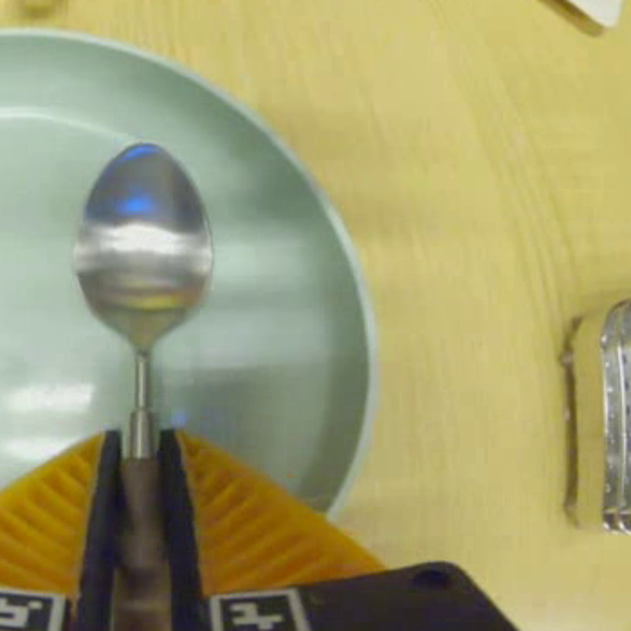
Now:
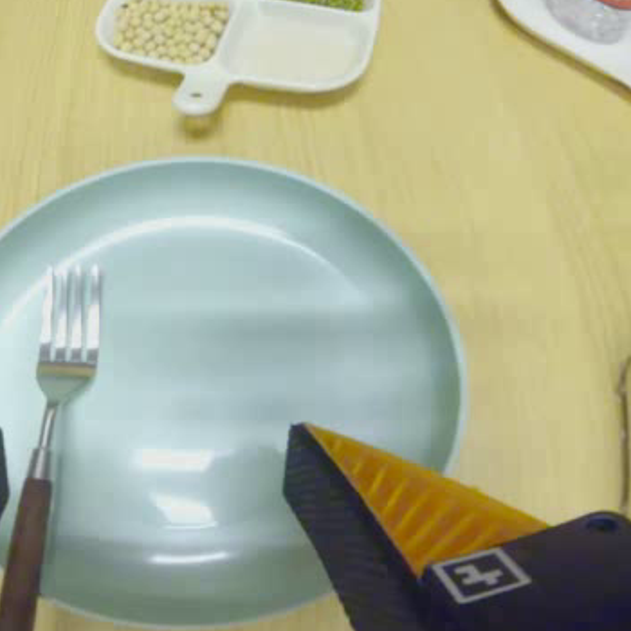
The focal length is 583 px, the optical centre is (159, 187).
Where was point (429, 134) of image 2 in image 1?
[326, 25]
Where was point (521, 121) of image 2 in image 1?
[440, 22]
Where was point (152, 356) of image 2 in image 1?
out of view
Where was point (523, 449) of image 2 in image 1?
[445, 421]
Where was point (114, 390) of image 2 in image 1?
out of view
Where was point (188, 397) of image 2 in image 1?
out of view
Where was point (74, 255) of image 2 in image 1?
out of view
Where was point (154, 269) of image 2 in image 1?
out of view
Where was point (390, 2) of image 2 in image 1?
out of view
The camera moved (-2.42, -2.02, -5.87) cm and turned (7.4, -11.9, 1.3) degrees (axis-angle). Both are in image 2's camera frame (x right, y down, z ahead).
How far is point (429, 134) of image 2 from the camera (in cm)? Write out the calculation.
Same point in image 1: (326, 25)
Lens distortion: too large to triangulate
Depth by eye ~ 27.7 cm
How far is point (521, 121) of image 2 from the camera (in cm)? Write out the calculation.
Same point in image 1: (440, 22)
Lens distortion: too large to triangulate
Depth by eye ~ 27.3 cm
